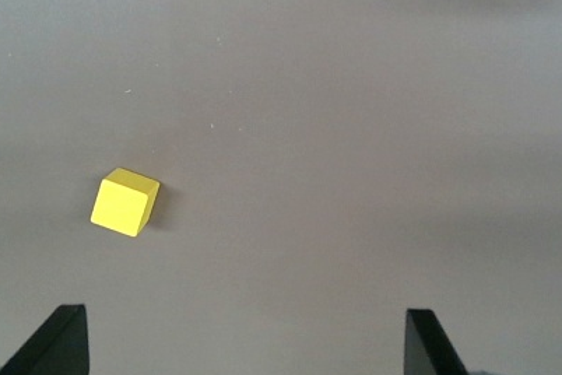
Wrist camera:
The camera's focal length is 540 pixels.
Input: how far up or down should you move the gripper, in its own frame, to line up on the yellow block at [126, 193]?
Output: 5.3 centimetres down
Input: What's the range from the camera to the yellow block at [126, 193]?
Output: 54.4 centimetres
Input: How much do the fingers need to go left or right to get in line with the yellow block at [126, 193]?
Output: 14.7 centimetres left
